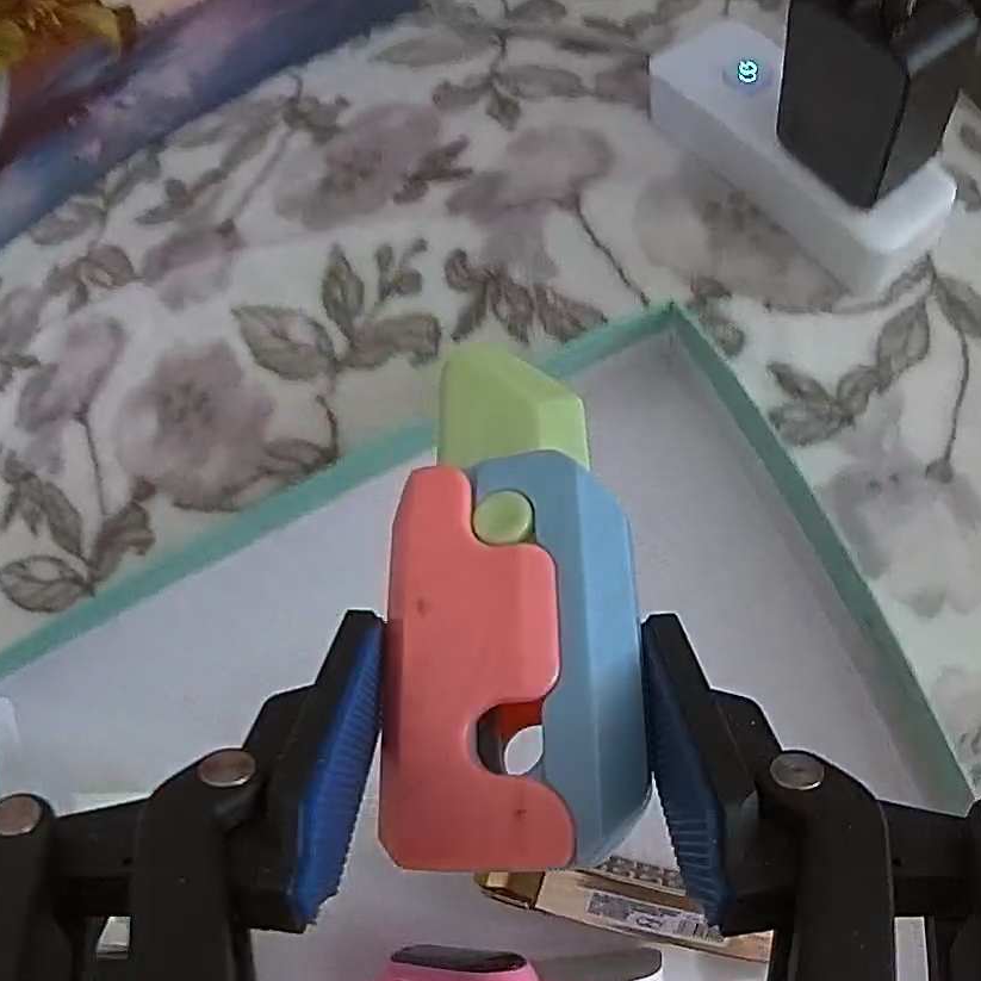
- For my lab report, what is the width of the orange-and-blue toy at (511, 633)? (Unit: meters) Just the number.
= 0.041
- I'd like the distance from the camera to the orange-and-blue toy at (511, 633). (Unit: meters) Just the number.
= 0.112
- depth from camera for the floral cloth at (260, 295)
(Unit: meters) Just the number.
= 0.275
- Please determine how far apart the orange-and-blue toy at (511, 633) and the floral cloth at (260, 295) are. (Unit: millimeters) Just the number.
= 209
